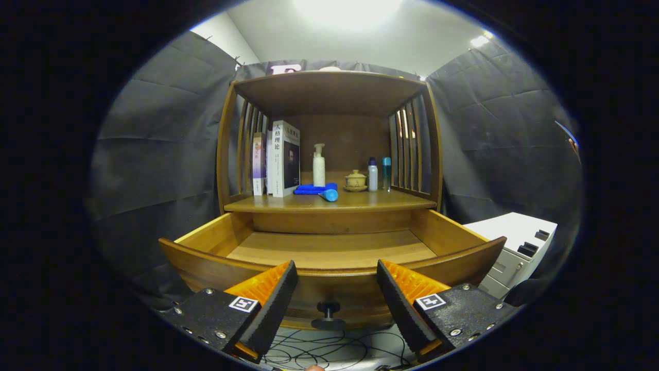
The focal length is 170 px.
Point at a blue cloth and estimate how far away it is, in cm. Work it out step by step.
Pixel: (305, 189)
Opposite edges: (294, 190), (337, 187)
Size in pixels = sqrt((337 - 294)^2 + (190 - 187)^2) = 43 px
Physical size ≈ 14.5 cm
Depth = focal length * physical size / size in pixels = 170 * 14.5 / 43 = 57.3 cm
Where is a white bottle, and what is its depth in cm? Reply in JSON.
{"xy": [319, 160], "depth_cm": 58.2}
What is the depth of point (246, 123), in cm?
45.3
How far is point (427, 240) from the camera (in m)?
0.361
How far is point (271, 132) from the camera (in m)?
0.498
